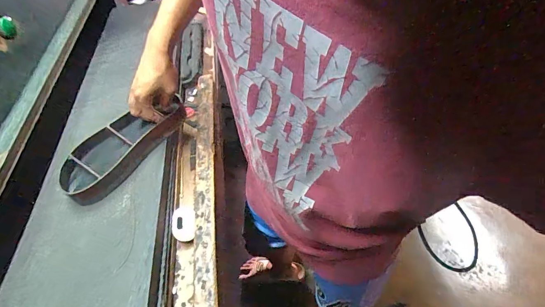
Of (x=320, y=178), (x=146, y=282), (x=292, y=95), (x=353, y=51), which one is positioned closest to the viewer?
(x=353, y=51)

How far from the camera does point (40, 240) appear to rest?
0.523 m

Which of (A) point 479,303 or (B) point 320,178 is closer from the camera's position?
(B) point 320,178

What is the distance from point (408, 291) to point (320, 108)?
1.405 m

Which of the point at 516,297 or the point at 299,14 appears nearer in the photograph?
the point at 299,14

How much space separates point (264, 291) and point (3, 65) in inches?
46.31

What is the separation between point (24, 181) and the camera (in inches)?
21.81

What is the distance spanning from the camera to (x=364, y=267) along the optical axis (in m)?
0.559

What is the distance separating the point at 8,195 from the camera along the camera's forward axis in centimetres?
51.3

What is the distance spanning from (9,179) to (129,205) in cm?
18.7

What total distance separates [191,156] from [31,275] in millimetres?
326

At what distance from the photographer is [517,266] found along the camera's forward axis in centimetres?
133.5

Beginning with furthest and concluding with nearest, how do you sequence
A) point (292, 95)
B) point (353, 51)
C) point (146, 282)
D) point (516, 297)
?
point (516, 297)
point (146, 282)
point (292, 95)
point (353, 51)

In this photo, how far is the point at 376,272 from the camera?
60.5 cm

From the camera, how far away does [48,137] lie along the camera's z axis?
627mm

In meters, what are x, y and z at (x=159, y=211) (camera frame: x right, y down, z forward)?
(-0.190, 0.097, 0.539)

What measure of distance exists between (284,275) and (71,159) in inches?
40.00

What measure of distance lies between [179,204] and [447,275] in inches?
52.02

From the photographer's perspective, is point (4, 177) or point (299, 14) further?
point (4, 177)

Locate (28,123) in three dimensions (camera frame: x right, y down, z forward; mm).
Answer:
(-429, -52, 563)

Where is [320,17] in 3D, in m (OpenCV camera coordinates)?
(0.034, -0.096, 0.228)

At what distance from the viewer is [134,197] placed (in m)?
0.562

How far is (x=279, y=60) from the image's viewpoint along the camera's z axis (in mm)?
283
